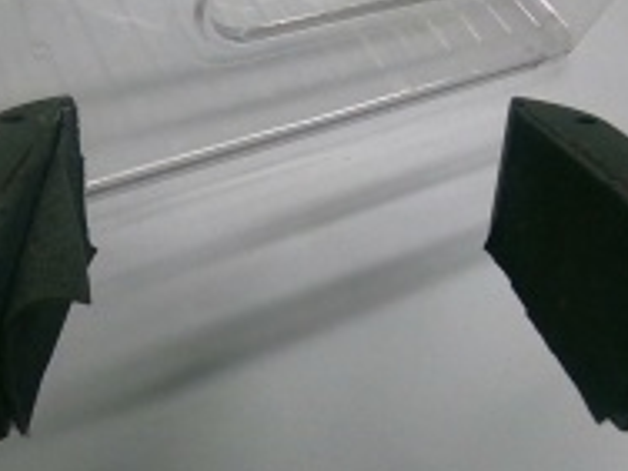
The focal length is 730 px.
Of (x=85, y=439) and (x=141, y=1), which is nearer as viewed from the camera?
(x=85, y=439)

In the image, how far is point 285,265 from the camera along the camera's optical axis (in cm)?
14.8

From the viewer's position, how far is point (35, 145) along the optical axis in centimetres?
8.7

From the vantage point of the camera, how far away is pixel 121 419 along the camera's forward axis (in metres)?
0.12

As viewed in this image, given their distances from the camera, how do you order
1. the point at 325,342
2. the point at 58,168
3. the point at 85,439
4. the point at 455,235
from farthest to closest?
1. the point at 455,235
2. the point at 325,342
3. the point at 85,439
4. the point at 58,168

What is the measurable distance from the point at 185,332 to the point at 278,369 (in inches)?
0.74

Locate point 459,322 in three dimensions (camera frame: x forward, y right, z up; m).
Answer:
(0.152, 0.029, -0.018)

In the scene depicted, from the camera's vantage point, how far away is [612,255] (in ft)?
0.29

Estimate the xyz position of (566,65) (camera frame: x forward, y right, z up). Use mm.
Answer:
(200, 68, 46)

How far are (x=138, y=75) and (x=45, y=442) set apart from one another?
0.270 ft

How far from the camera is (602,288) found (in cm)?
9.1

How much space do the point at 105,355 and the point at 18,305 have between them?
0.05 metres

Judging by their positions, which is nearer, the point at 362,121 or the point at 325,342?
the point at 325,342

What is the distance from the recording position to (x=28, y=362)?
8.4cm

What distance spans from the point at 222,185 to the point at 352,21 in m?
0.06

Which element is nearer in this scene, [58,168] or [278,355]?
[58,168]

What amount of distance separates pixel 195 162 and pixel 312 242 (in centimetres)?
3.0

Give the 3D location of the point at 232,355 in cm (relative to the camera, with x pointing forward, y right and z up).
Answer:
(13.6, -1.6, -2.2)

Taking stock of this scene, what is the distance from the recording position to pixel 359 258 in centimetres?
15.3

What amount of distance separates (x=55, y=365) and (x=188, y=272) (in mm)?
30

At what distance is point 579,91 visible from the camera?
0.644 ft

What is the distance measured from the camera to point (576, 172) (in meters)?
0.09

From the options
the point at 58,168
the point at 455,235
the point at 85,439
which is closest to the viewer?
the point at 58,168
